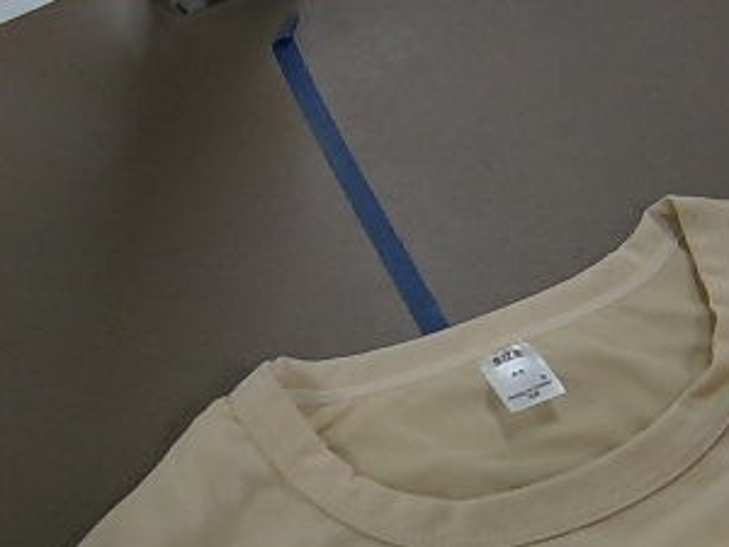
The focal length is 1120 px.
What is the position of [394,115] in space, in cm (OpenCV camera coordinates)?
(1.2, -6.3, 44.6)

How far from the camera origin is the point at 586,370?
38.9 centimetres

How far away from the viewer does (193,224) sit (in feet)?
1.370

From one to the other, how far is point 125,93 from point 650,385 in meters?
0.231

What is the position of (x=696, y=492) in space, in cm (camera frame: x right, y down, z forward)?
(10.6, 7.0, 36.8)

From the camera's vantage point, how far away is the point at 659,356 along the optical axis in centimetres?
39.3

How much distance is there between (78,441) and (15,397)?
2.8 centimetres

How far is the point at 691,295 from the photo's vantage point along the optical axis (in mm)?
407

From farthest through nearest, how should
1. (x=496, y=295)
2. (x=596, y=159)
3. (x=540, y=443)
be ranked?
(x=596, y=159) → (x=496, y=295) → (x=540, y=443)

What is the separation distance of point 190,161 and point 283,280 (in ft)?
0.215

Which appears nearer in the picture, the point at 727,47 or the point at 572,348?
the point at 572,348

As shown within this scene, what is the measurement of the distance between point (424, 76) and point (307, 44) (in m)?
0.051

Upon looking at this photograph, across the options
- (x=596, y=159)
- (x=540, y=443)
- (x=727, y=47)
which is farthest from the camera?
(x=727, y=47)

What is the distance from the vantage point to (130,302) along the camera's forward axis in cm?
40.0

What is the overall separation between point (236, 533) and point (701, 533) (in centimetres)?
14.6

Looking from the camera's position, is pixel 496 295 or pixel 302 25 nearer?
pixel 496 295

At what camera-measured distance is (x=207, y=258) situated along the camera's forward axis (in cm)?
41.0

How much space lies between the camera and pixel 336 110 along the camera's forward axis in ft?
1.466

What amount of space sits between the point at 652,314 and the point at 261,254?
14.1 centimetres

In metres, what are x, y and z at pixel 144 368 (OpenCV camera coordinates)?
(-0.076, 0.033, 0.387)

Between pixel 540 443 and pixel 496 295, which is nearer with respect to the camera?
pixel 540 443

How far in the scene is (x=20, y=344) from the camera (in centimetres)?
39.1

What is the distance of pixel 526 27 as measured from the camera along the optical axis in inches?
18.58
